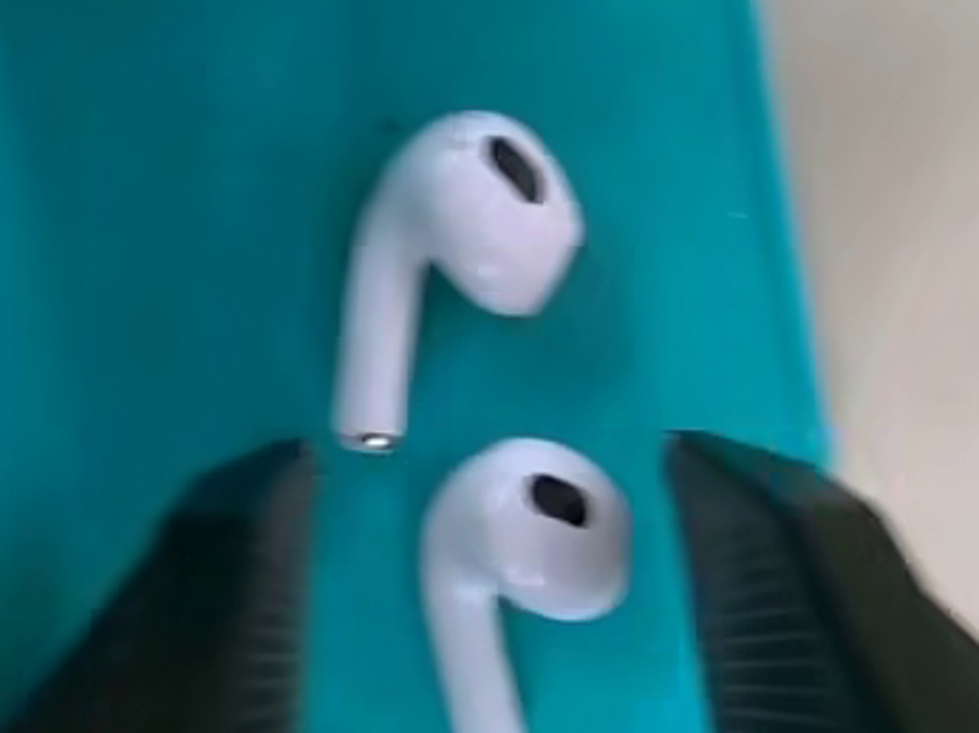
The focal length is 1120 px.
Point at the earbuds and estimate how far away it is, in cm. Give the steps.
Location: (516, 550)
Edge pixels: (443, 694), (582, 454)
Span in the image = √((582 - 443)² + (694 - 454)²) = 277 px
Actual span ≈ 2.8 cm
Depth = focal length × actual span / span in the image = 1120 × 2.8 / 277 = 11.3 cm
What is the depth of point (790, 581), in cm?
7.3
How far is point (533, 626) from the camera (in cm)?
11.6
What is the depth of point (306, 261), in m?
0.114
